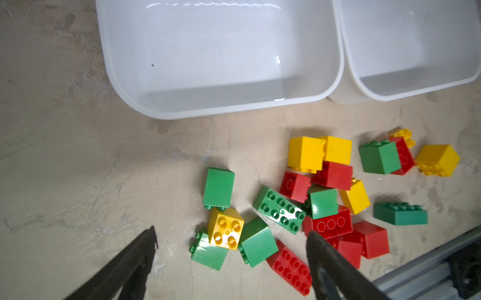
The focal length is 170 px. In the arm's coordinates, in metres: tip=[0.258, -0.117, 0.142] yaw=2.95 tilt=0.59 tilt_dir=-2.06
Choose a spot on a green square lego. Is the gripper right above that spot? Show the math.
Green square lego: pixel (258, 246)
Going straight down, the gripper lands at: (212, 202)
Error right in the picture ≈ 0.055 m
Error up in the picture ≈ -0.052 m
Picture right, in the arm's axes = (cos(yaw), sin(yaw)) = (cos(2.95), sin(2.95)) = (-0.982, 0.190)
Picture up, in the arm's axes = (-sin(yaw), cos(yaw)) = (-0.190, -0.982)
Move = error right × picture right + error up × picture up = 0.055 × (-0.982, 0.190) + (-0.052) × (-0.190, -0.982) = (-0.044, 0.062) m
Target = tip + move = (0.258, -0.117) + (-0.044, 0.062) = (0.214, -0.055) m
Distance to move = √((-0.044)² + 0.062²) = 0.076 m
Lined up (within 0.02 m)? 0.076 ≥ 0.02, so no
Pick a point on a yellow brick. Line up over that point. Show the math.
Yellow brick: pixel (226, 223)
Going straight down, the gripper lands at: (212, 202)
Error right in the picture ≈ 0.014 m
Error up in the picture ≈ -0.020 m
Picture right, in the arm's axes = (cos(yaw), sin(yaw)) = (cos(2.95), sin(2.95)) = (-0.982, 0.190)
Picture up, in the arm's axes = (-sin(yaw), cos(yaw)) = (-0.190, -0.982)
Move = error right × picture right + error up × picture up = 0.014 × (-0.982, 0.190) + (-0.020) × (-0.190, -0.982) = (-0.010, 0.022) m
Target = tip + move = (0.258, -0.117) + (-0.010, 0.022) = (0.248, -0.095) m
Distance to move = √((-0.010)² + 0.022²) = 0.024 m
Lined up before the move (within 0.02 m)? 0.024 ≥ 0.02, so no
